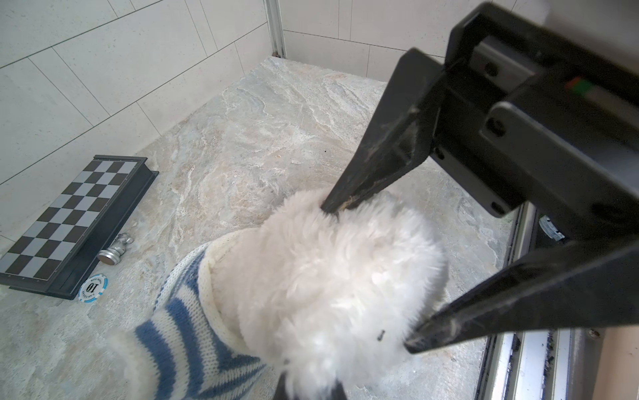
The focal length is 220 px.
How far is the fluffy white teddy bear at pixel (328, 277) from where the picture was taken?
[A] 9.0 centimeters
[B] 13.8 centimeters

[A] 9.0 centimeters

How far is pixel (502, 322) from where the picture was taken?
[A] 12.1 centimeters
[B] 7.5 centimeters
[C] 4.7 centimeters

[B] 7.5 centimeters

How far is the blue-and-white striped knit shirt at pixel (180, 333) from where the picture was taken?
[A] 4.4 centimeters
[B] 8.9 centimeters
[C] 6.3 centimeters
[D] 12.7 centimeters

[D] 12.7 centimeters

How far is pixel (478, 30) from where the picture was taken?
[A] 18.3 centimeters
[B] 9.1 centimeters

[B] 9.1 centimeters

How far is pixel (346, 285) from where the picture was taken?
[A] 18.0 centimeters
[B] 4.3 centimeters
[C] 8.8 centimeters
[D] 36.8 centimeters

[C] 8.8 centimeters

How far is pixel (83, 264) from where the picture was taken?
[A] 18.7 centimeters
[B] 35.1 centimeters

[B] 35.1 centimeters

